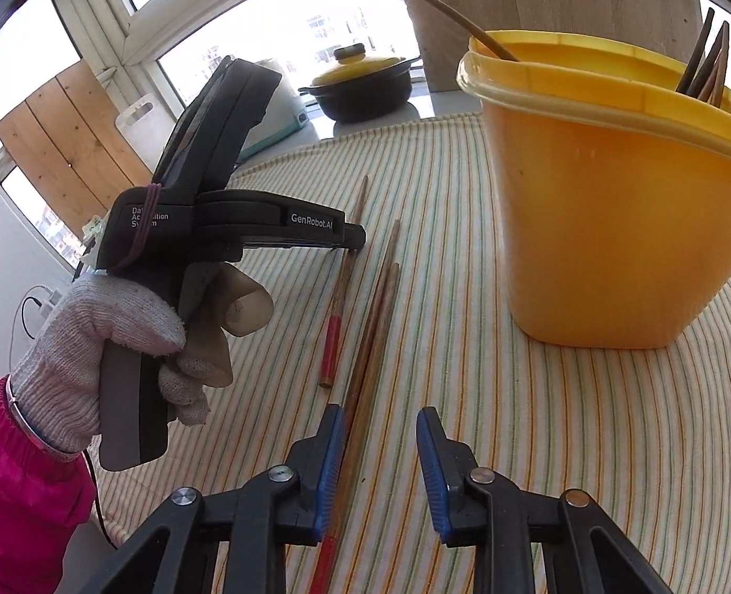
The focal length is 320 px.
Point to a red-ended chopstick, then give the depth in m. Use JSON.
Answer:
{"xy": [339, 300], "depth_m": 0.220}

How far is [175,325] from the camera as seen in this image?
123mm

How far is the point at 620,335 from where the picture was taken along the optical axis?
12.6cm

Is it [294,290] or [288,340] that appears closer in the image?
[288,340]

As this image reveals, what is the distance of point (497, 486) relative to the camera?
67mm

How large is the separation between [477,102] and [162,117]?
0.715 m

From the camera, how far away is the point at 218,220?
4.65 inches

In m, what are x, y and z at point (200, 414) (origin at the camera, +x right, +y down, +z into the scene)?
(-0.086, 0.058, 0.143)

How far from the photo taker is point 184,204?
0.366ft

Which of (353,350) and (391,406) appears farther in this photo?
(353,350)

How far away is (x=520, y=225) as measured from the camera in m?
0.111

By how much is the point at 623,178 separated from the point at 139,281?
0.181 m

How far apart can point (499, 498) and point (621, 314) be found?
10.8cm

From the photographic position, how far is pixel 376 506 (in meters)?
0.133

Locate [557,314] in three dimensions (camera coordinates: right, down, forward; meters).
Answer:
(0.090, 0.006, 0.132)

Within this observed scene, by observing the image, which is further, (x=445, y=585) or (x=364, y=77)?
(x=364, y=77)

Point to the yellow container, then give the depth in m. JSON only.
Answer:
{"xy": [608, 216], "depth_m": 0.077}

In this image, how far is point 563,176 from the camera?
7.6 cm

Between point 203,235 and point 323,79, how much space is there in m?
0.417
